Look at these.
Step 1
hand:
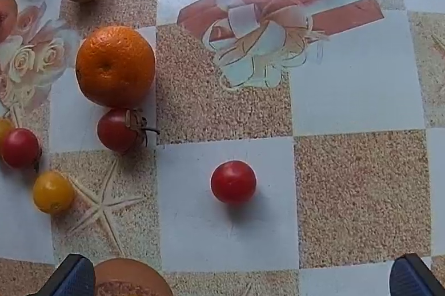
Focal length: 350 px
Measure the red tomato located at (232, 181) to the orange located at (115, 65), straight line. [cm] 7.2 cm.
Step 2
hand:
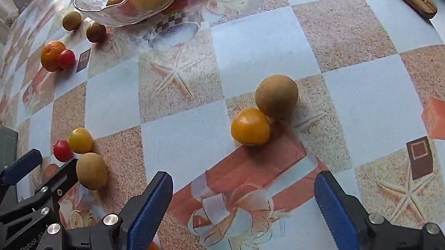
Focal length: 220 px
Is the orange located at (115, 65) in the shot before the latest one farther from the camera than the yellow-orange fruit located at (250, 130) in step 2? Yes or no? Yes.
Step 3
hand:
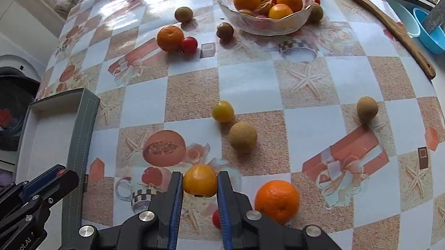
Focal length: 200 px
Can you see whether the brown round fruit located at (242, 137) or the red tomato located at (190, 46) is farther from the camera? The red tomato.
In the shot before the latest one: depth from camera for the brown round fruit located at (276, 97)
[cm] 11.7 cm.
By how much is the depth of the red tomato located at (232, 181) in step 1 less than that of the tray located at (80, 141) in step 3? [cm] 8.9 cm.
